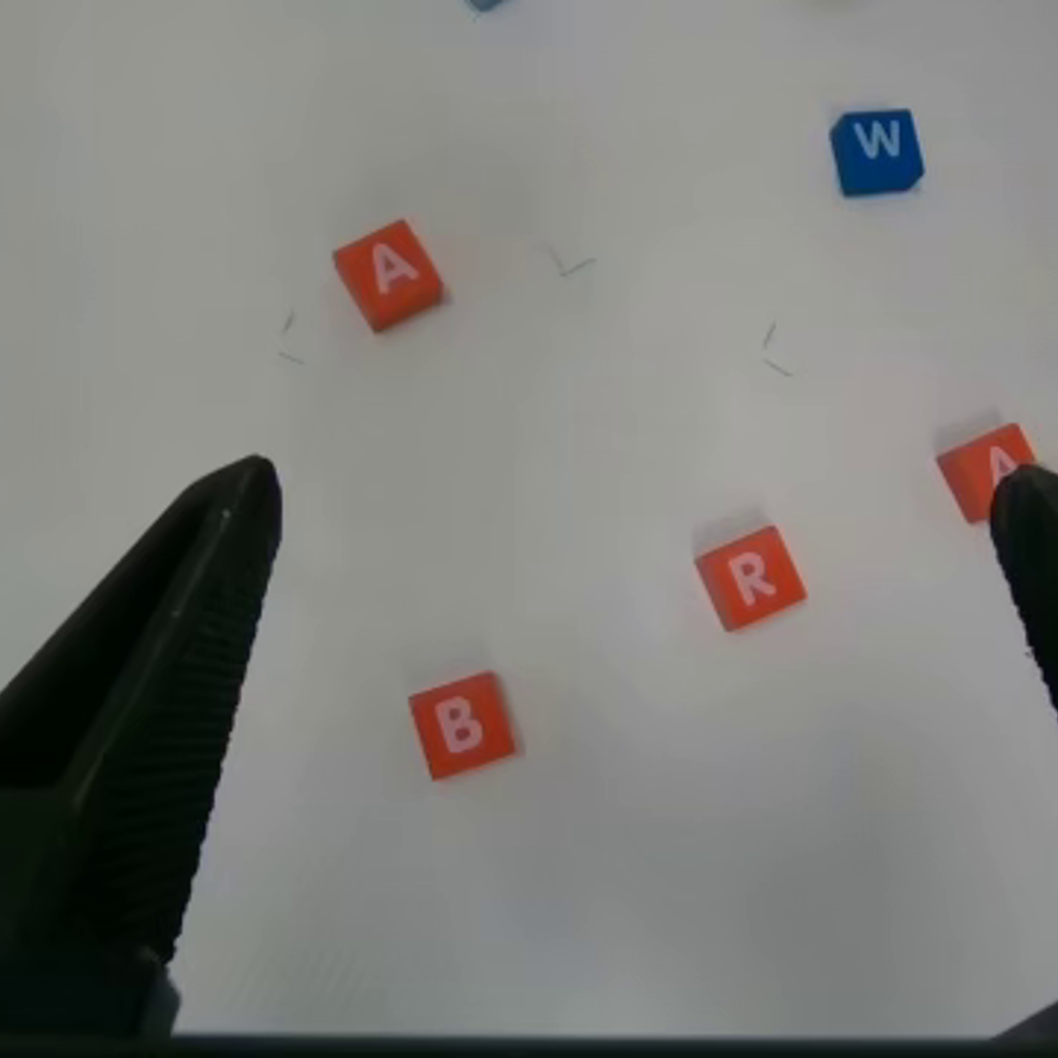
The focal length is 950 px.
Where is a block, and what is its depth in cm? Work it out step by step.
Position in the image: (392, 280)
Edge pixels: (371, 237), (410, 316)
Apparent size = √((410 − 371)² + (316 − 237)²) = 88 px
Real size ≈ 3.2 cm
Distance = focal length × real size / apparent size = 950 × 3.2 / 88 = 34.5 cm
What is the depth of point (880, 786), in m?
0.349
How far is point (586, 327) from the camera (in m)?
0.365
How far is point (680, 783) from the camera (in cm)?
34.0
